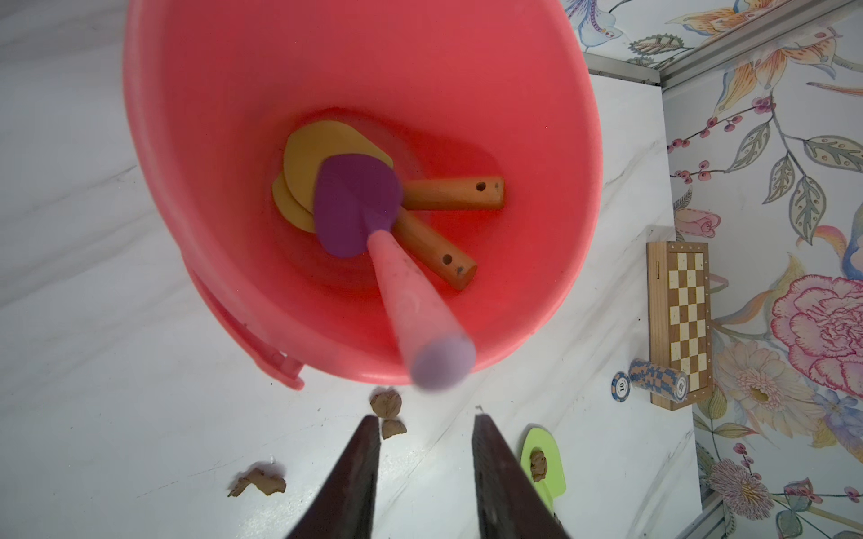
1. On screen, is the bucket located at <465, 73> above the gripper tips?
Yes
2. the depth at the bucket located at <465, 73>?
20.9 cm
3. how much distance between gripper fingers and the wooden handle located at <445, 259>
10.2 cm
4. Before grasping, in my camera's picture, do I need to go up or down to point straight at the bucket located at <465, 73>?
Up
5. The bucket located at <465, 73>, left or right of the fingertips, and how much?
2.7 cm right
